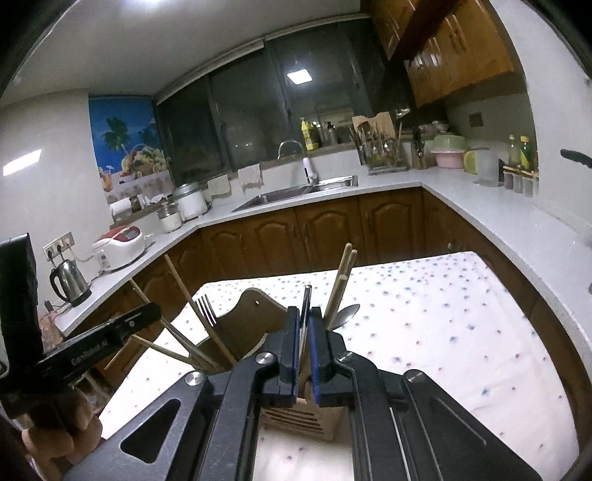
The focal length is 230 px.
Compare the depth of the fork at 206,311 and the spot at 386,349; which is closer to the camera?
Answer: The fork at 206,311 is nearer.
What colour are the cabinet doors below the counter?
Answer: Dark brown
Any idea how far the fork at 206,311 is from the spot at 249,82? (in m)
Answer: Just about 2.10 m.
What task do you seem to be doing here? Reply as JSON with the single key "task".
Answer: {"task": "handling a utensil at the utensil holder on the table"}
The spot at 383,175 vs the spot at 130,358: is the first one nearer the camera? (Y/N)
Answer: N
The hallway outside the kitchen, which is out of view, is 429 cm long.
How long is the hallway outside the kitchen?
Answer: The hallway is 429 cm long.
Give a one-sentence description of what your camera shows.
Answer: A gripper reaches toward a holder of utensils on a cloth-covered table in a kitchen with a curved run of counters, a sink and dark windows.
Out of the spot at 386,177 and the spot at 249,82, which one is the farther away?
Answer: The more distant is the spot at 249,82.
